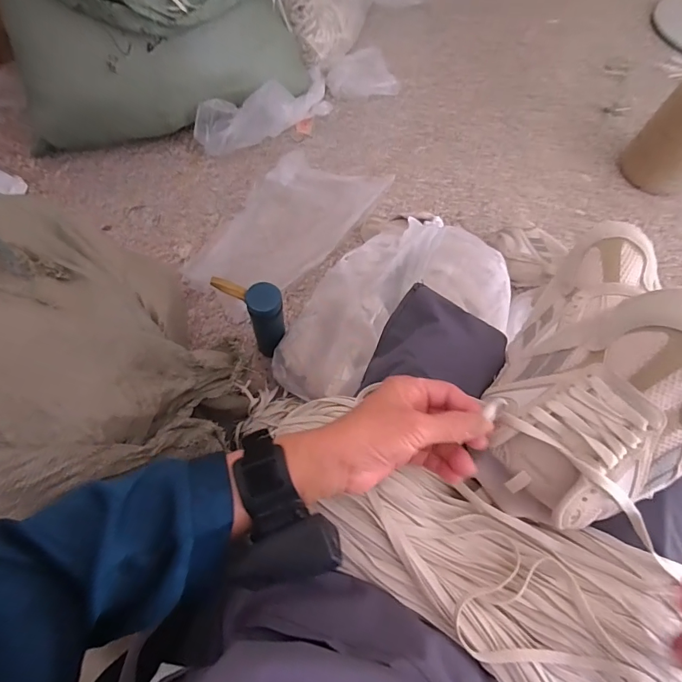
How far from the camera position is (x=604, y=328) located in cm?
32.0

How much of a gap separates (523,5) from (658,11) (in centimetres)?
47.5

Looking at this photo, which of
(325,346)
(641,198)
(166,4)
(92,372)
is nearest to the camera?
(92,372)

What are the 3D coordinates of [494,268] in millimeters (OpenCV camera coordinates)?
(270, -128, 741)

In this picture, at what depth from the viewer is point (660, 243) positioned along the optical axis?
108.2 centimetres

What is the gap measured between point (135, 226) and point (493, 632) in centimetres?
103.8

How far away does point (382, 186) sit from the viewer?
109.5 centimetres

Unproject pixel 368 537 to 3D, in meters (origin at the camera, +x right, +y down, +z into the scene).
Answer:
(0.023, 0.162, 0.347)

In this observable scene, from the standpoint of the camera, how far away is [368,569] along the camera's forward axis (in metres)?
0.34

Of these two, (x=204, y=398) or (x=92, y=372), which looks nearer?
(x=92, y=372)

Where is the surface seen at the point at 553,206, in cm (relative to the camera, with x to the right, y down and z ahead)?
(57.1, -36.1, 113.3)

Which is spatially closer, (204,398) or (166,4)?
(204,398)

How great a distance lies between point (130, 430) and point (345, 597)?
1.128ft

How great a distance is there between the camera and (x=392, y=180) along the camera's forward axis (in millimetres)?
1106

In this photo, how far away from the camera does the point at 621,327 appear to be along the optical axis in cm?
30.9

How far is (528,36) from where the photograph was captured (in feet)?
4.74

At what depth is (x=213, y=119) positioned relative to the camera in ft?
3.44

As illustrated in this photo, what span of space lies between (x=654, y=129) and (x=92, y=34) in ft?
4.39

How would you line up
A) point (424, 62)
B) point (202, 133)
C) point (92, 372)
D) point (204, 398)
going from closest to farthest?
point (92, 372) < point (204, 398) < point (202, 133) < point (424, 62)

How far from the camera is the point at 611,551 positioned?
341 mm

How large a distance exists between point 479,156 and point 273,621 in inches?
47.96

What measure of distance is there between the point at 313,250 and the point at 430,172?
416 millimetres

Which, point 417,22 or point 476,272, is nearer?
point 476,272
